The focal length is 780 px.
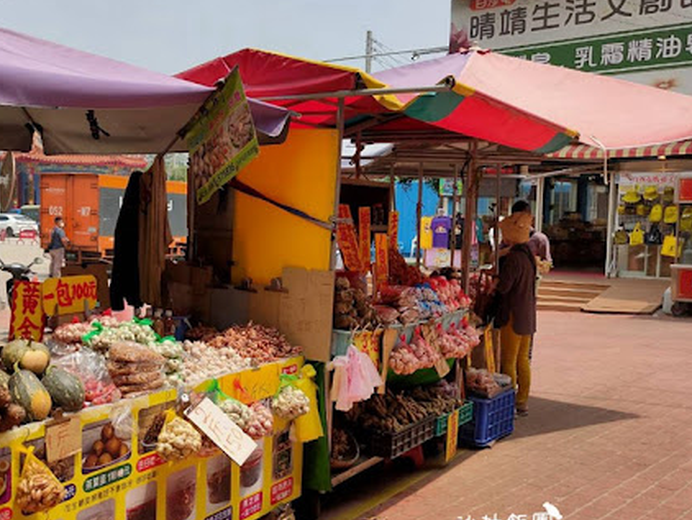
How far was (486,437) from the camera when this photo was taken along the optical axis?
6987 mm

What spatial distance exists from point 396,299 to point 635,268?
1633cm

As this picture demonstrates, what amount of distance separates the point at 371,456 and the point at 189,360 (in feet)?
5.93

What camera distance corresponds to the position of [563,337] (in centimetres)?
1364

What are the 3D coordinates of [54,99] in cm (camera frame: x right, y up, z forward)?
(-129, 71, 341)

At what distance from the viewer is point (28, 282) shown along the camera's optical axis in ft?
14.0

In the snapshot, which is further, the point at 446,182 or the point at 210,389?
the point at 446,182

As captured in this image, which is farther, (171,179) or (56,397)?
(171,179)

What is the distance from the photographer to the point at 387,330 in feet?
18.4

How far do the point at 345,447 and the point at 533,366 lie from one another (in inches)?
237

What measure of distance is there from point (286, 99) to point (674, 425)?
205 inches

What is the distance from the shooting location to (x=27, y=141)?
21.5ft

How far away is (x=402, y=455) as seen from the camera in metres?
6.24

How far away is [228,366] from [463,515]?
2049mm

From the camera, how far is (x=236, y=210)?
558 cm

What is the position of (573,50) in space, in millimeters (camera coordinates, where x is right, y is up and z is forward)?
(6062, 5615, 21767)

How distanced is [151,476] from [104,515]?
328 mm

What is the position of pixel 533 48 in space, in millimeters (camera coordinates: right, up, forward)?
(5179, 5854, 22437)

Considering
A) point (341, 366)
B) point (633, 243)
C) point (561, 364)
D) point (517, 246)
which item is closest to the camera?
point (341, 366)

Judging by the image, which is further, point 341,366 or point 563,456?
point 563,456

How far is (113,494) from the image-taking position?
355 cm

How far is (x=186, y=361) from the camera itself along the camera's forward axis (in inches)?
172

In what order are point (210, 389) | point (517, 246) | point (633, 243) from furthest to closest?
point (633, 243), point (517, 246), point (210, 389)
